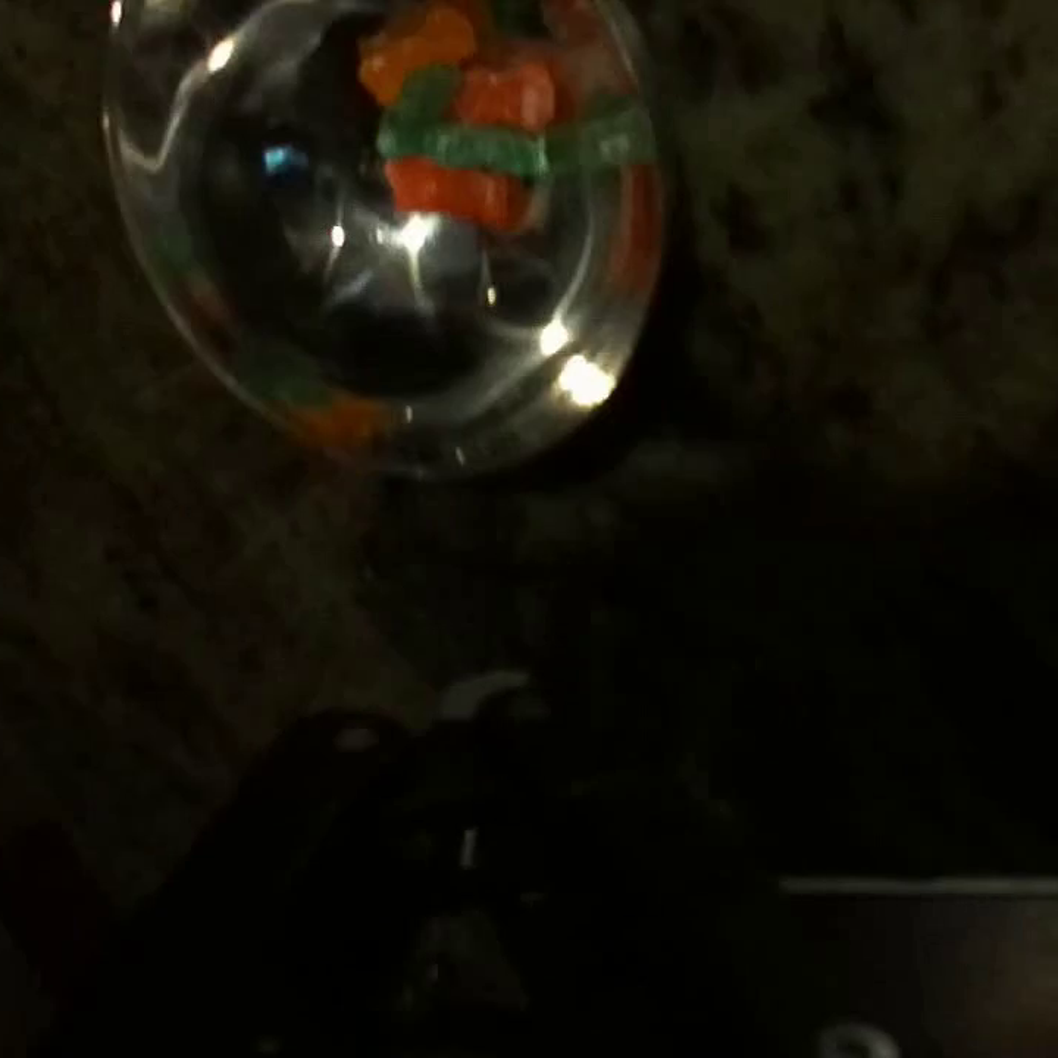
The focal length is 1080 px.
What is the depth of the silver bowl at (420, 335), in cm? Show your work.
Actual span ≈ 14.3 cm
Edges: (108, 63), (614, 387)
Span in the image = √((614 − 108)² + (387 − 63)²) = 601 px
Distance from the camera = focal length × actual span / span in the image = 1080 × 14.3 / 601 = 25.7 cm
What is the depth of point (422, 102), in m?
0.241
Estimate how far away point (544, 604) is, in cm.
32.0
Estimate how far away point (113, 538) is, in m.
0.375
